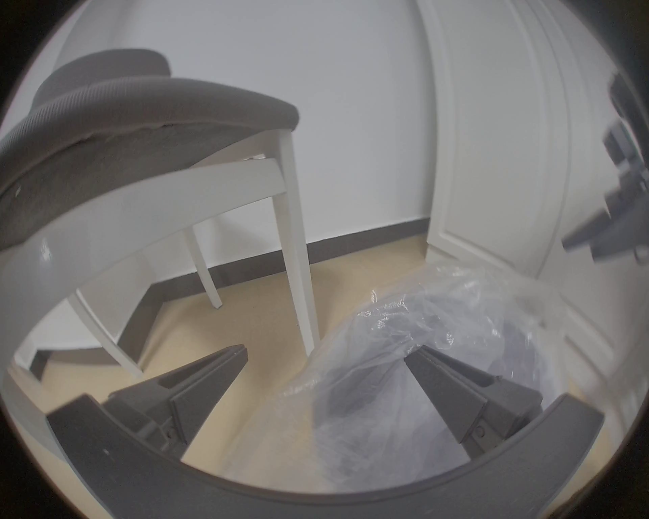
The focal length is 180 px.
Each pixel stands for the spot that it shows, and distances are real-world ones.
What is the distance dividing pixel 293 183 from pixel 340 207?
1.593 ft

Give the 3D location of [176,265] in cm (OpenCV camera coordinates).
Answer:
(-52.1, 1.8, 50.0)

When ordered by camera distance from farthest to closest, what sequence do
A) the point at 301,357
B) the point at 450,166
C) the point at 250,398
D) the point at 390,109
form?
the point at 390,109, the point at 450,166, the point at 301,357, the point at 250,398

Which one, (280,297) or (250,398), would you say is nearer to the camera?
(250,398)

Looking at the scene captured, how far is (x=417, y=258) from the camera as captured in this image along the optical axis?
68.7 centimetres

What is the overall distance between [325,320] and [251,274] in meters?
0.343

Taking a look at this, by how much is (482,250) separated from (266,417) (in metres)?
0.687

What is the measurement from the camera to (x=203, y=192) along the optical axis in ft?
0.339

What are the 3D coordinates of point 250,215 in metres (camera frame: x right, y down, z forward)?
(-0.243, -0.150, 0.541)

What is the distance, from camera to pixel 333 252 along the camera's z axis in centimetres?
72.6

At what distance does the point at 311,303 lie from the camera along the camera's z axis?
278 millimetres

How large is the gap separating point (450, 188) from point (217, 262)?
82.5 cm

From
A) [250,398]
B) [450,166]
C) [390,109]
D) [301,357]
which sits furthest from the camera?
[390,109]

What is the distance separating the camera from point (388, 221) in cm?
77.2

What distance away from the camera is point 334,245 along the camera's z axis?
714 millimetres

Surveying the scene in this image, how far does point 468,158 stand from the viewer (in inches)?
14.46

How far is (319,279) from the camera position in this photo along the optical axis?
61.9 cm

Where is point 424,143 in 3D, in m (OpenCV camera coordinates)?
(0.471, -0.553, 0.658)

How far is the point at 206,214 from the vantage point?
11.1 cm

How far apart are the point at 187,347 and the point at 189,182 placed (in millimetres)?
499

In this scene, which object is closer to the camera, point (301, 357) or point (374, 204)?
point (301, 357)

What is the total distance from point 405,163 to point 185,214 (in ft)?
2.752

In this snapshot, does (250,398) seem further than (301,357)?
No
